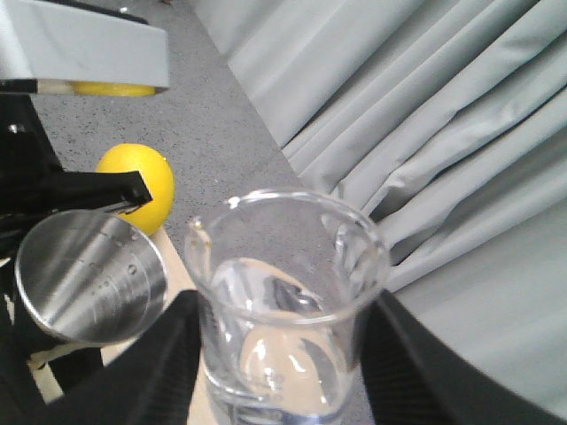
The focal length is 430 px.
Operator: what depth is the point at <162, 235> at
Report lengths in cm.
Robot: 40.7 centimetres
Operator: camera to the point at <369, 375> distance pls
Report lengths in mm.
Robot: 109 millimetres
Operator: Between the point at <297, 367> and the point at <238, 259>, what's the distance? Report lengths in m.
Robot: 0.032 metres
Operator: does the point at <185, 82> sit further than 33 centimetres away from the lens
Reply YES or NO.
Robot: YES
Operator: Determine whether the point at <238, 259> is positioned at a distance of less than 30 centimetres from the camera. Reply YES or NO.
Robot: YES
